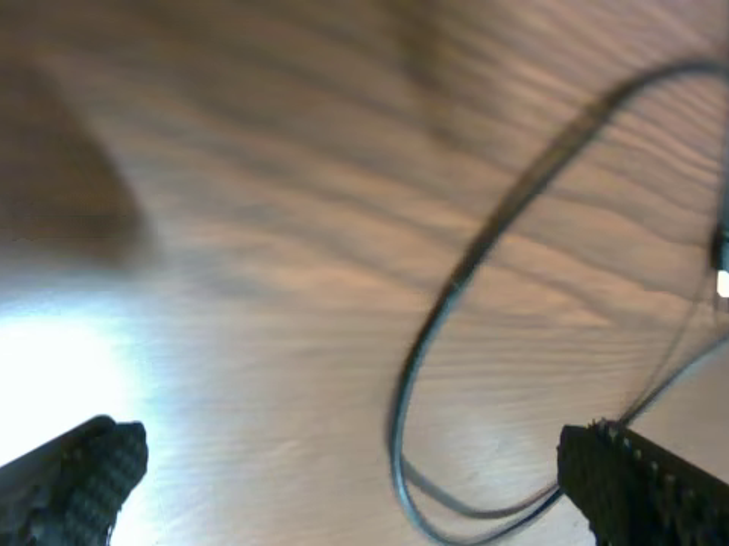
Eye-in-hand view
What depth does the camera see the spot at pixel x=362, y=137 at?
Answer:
141mm
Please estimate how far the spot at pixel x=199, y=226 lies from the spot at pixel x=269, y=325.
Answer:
37mm
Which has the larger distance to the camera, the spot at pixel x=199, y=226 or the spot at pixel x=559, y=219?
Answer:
the spot at pixel x=559, y=219
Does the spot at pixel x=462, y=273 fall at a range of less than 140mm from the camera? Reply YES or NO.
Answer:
NO
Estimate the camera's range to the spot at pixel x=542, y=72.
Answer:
166mm
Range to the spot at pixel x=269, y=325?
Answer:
147mm
